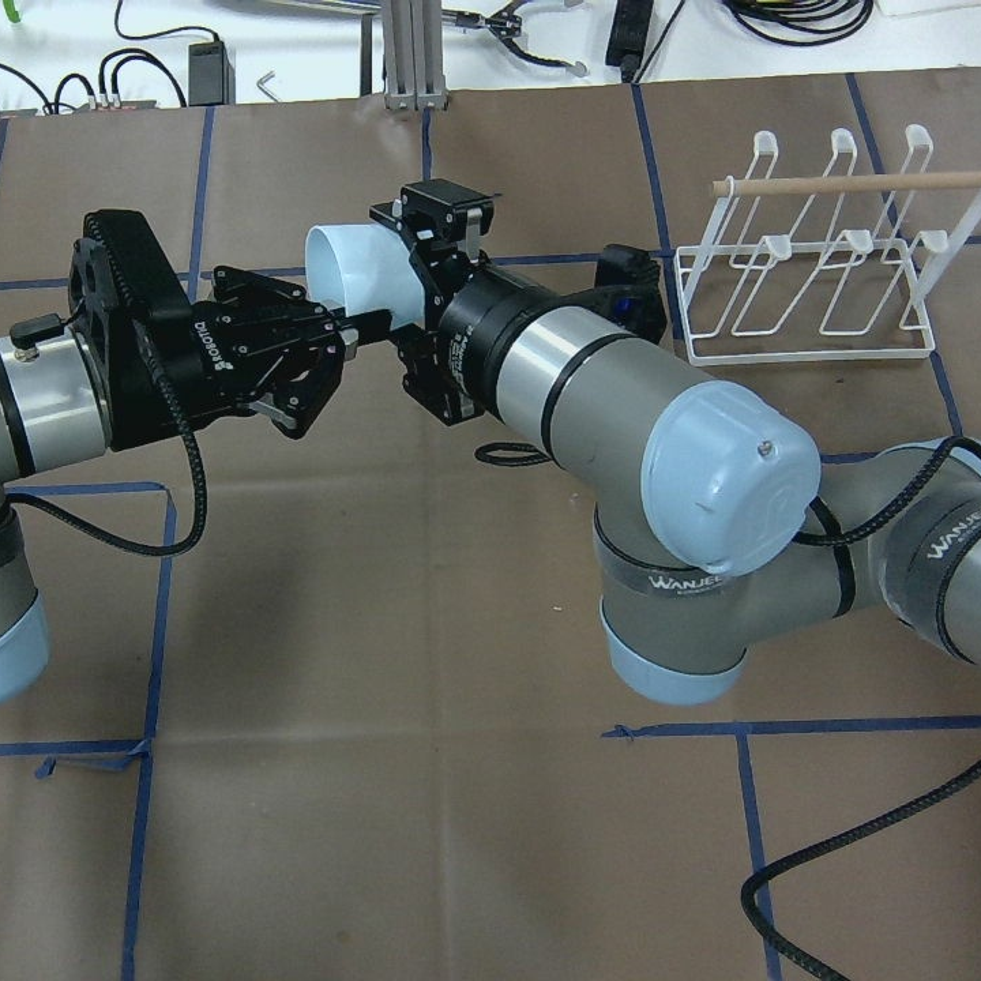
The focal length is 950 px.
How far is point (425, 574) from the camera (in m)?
0.845
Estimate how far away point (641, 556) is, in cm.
45.0
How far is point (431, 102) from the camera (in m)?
1.054
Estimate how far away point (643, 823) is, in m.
0.747
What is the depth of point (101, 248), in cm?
46.8
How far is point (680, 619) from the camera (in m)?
0.470
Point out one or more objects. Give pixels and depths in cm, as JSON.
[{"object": "black power adapter", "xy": [211, 85], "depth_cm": 118.9}, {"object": "aluminium frame post", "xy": [414, 82], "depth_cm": 103.7}]
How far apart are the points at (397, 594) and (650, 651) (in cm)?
37.1
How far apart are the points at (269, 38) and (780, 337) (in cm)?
76.8
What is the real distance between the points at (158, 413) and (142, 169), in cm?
64.7
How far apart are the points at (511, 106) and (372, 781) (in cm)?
73.6
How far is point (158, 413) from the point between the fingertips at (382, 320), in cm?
16.1
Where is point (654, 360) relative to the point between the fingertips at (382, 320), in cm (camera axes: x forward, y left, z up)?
-16.2, -13.1, -4.7
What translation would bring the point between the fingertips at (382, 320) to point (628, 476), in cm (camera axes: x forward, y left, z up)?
-18.0, -11.5, -10.1
